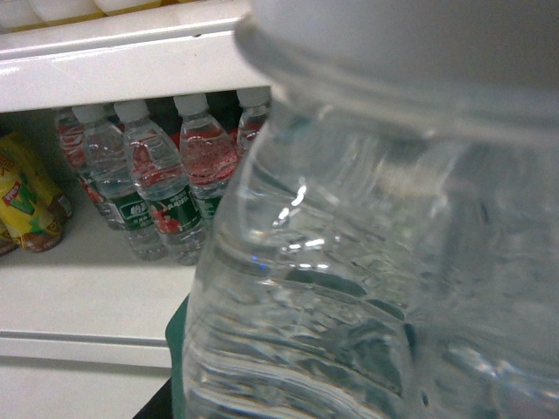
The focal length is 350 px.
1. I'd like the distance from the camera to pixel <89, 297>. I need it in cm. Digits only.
47.4
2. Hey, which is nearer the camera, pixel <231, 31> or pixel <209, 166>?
pixel <231, 31>
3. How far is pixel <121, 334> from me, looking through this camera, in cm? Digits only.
41.6
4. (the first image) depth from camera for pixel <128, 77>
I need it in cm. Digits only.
19.6
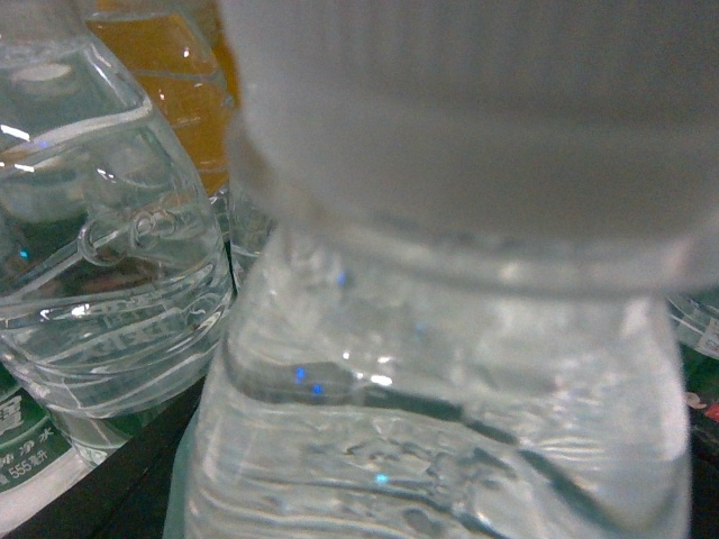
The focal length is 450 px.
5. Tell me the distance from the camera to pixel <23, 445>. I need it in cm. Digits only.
14.9
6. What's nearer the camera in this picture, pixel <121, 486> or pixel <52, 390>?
pixel <121, 486>
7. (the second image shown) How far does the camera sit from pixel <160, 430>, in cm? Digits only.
7.8
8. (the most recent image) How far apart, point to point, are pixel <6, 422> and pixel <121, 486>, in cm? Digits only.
10.5
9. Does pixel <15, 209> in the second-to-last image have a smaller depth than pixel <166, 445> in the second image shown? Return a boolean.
False
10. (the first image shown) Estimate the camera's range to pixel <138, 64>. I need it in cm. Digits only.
19.1
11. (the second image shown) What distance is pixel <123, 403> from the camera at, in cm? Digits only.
11.6
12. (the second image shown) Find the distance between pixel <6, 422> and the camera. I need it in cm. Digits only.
14.0
